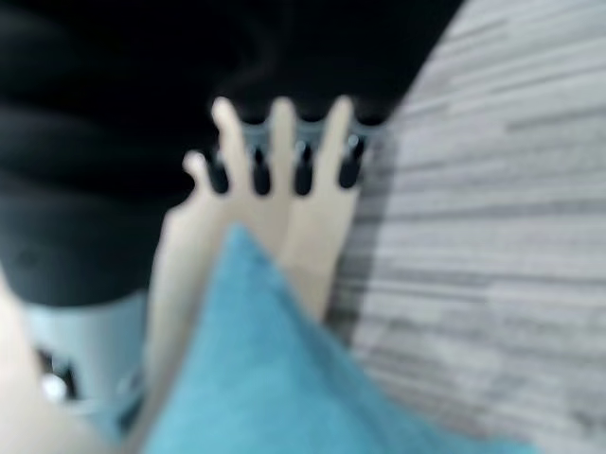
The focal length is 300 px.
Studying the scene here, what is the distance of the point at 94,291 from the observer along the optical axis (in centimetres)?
16.5

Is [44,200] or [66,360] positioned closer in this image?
[44,200]

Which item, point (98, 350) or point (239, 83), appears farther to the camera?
point (98, 350)

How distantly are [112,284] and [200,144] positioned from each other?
0.10 metres

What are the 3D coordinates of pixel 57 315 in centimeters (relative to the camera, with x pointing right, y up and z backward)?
(-13.1, -4.2, -17.0)

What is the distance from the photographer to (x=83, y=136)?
96 millimetres

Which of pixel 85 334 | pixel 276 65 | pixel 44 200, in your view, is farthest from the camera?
pixel 85 334

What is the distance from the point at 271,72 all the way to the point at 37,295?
16.3 cm

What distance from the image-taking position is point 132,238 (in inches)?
5.79

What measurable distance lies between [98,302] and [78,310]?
15 millimetres

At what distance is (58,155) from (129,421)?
10.36 inches

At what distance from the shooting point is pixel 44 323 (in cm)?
17.6

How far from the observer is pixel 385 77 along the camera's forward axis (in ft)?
0.27

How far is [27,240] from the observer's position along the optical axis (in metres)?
0.13

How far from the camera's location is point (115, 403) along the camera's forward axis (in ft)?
0.79

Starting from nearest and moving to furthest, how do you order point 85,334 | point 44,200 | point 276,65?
point 276,65
point 44,200
point 85,334

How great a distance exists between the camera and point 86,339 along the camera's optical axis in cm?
19.2

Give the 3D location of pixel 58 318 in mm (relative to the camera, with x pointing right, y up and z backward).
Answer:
(-133, -44, -173)

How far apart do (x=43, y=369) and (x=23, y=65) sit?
0.709 feet

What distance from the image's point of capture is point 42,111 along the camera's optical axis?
0.09 m

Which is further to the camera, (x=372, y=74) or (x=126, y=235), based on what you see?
(x=126, y=235)

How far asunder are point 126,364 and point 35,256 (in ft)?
0.41

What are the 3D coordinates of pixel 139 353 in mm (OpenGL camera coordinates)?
(-116, -87, -234)
